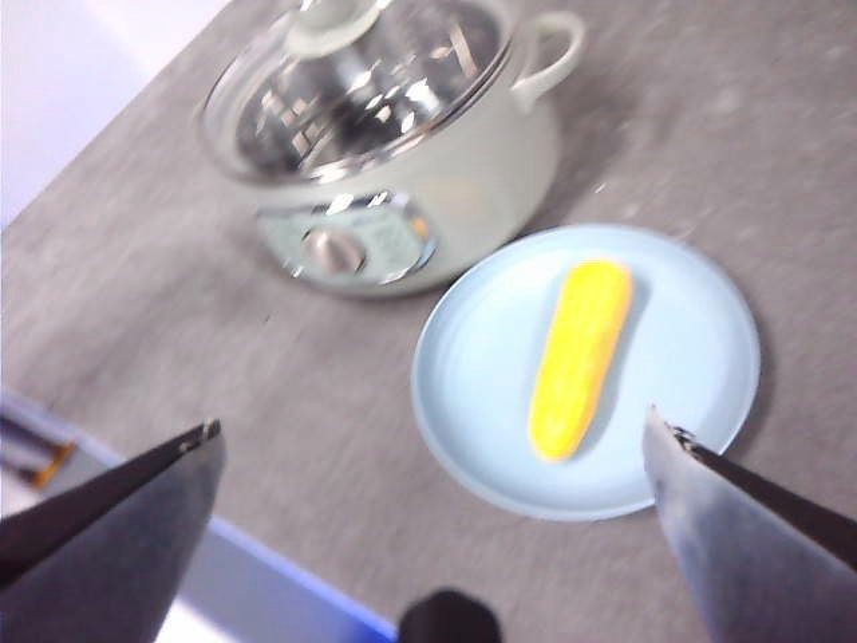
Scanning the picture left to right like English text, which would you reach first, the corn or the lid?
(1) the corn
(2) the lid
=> (2)
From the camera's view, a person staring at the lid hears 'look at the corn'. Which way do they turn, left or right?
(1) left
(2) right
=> (2)
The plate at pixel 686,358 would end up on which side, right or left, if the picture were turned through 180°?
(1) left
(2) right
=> (1)
